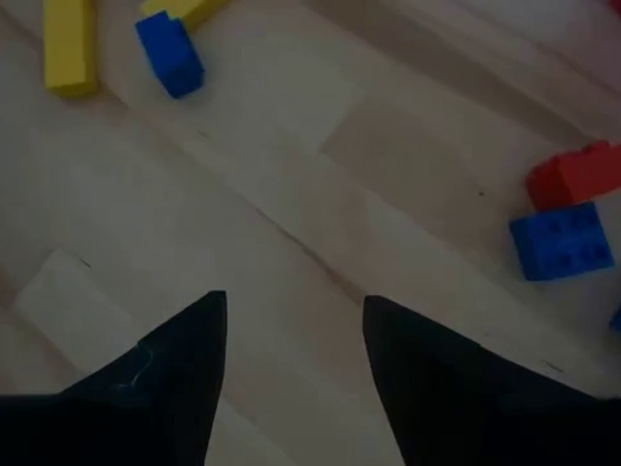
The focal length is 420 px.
Operator: How far do I need to slide sideways to line up with the yellow bar?
Options: left: 0.121 meters | right: 0.121 meters
Robot: left: 0.121 meters
Operator: How deep is the yellow bar relative to the fingertips, in the gripper's pointing direction?
Options: 0.087 meters | 0.623 meters | 0.324 meters | 0.168 meters
Robot: 0.168 meters
Operator: What three-part shift, in the hand's frame, reaches the blue block at 168,53?
Options: left: 0.059 meters, down: 0.067 meters and forward: 0.139 meters | right: 0.059 meters, up: 0.067 meters and forward: 0.139 meters | right: 0.059 meters, down: 0.067 meters and forward: 0.139 meters | left: 0.059 meters, up: 0.067 meters and forward: 0.139 meters
Robot: left: 0.059 meters, up: 0.067 meters and forward: 0.139 meters
Operator: What move do the gripper fingers need, in their own frame, to reach the red block at 582,171?
Options: right: 0.134 meters, up: 0.017 meters and forward: 0.090 meters | left: 0.134 meters, up: 0.017 meters and forward: 0.090 meters
Robot: right: 0.134 meters, up: 0.017 meters and forward: 0.090 meters
